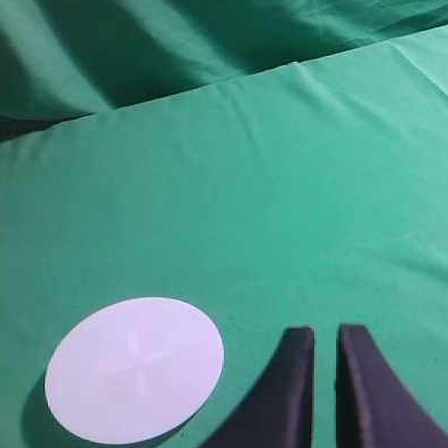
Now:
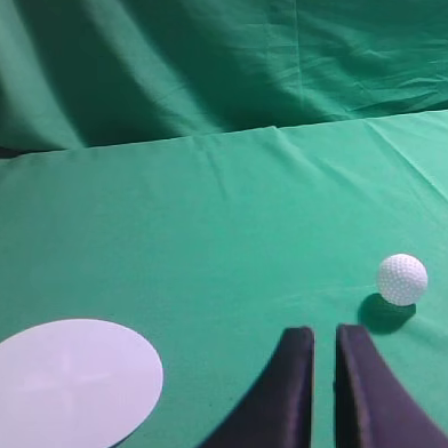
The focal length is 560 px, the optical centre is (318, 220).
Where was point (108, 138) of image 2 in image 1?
[132, 96]
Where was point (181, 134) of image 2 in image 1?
[203, 82]
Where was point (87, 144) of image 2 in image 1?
[114, 106]
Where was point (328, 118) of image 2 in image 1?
[351, 44]
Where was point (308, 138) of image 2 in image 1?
[331, 72]
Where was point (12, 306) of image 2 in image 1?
[74, 289]
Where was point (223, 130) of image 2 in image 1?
[245, 73]
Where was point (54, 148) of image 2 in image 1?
[83, 113]
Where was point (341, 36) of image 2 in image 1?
out of view
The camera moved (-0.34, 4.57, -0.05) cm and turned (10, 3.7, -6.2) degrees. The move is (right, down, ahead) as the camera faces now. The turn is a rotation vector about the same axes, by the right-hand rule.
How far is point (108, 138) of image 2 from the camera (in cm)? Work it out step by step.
In image 1: (132, 96)
Lens distortion: small
With the camera's turn undone = (132, 96) rotated by (-10, -3.7, 6.2) degrees = (106, 173)
Disparity in y = 173 - 138 = 35 px
Pixels from centre = 173 - 220 = -47 px
Depth = (focal length * move down - pixels from centre * move ahead) / disparity = (560 * 4.57 - (-47) * (-0.05)) / 35 = (2559.2 - 2.35) / 35 = 2556.85 / 35 = 73.1 cm
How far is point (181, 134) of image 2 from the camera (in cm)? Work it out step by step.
In image 1: (203, 82)
Lens distortion: small
With the camera's turn undone = (203, 82) rotated by (-10, -3.7, 6.2) degrees = (179, 168)
Disparity in y = 168 - 134 = 34 px
Pixels from centre = 168 - 220 = -52 px
Depth = (focal length * move down - pixels from centre * move ahead) / disparity = (560 * 4.57 - (-52) * (-0.05)) / 34 = (2559.2 - 2.6) / 34 = 2556.6 / 34 = 75.2 cm
